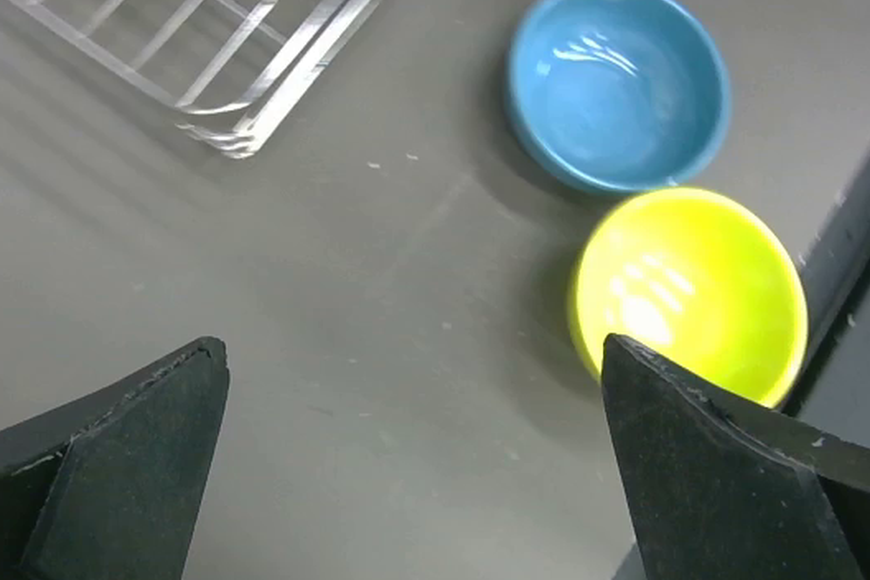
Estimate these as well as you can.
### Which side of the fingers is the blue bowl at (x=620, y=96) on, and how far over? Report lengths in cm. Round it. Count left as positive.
-12

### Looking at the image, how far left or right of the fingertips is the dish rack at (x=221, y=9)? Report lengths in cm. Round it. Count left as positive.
10

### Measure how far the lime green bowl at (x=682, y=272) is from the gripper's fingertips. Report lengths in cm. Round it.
22

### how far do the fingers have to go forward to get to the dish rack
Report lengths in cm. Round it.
25

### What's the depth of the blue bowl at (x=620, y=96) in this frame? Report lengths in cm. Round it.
36

